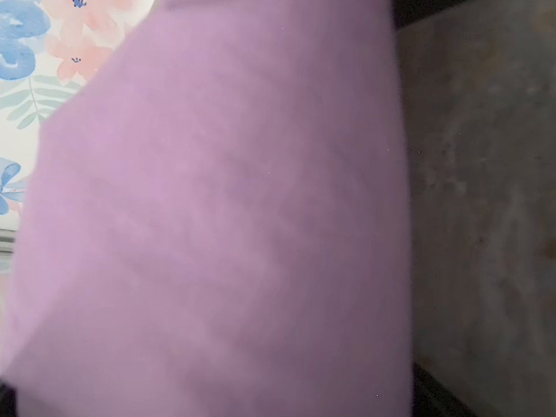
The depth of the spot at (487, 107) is 10.5 centimetres.
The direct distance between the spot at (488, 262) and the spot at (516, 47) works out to 5.0 centimetres.
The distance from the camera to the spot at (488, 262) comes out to 10.1 centimetres.
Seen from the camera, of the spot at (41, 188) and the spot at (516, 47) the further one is the spot at (516, 47).
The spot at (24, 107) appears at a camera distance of 42.2 centimetres.
